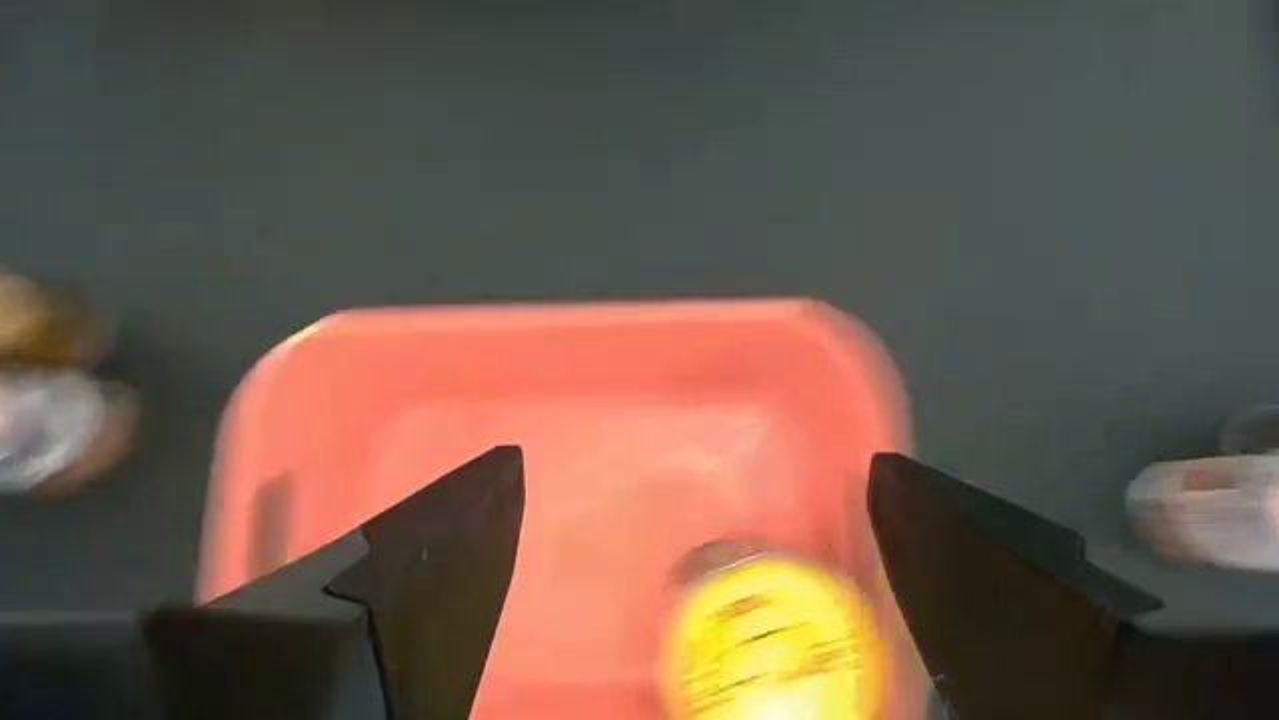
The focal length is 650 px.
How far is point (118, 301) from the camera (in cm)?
29.8
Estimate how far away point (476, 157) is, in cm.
30.7
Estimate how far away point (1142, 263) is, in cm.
28.5
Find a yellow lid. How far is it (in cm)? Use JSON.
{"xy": [774, 649], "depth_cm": 15.4}
